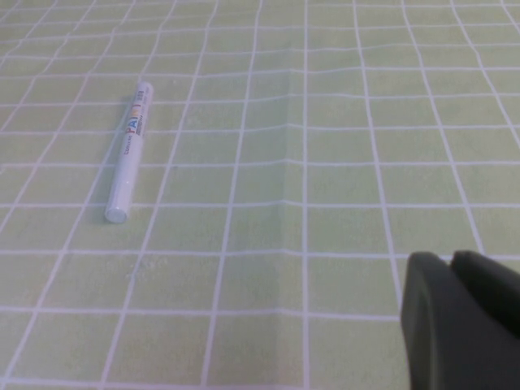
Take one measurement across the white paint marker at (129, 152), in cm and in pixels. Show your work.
Real size ~ 1.3 cm
Opposite edges: (120, 150), (140, 155)
Size in the image = sqrt((140 - 120)**2 + (155 - 150)**2) = 21 px
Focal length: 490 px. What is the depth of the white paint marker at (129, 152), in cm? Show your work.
Distance from the camera = focal length * real size / size in the image = 490 * 1.3 / 21 = 30.3 cm
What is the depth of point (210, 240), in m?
0.29
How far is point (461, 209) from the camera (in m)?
0.29
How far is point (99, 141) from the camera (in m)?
0.37
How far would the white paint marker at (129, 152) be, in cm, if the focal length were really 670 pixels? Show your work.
Distance from the camera = focal length * real size / size in the image = 670 * 1.3 / 21 = 41.5 cm
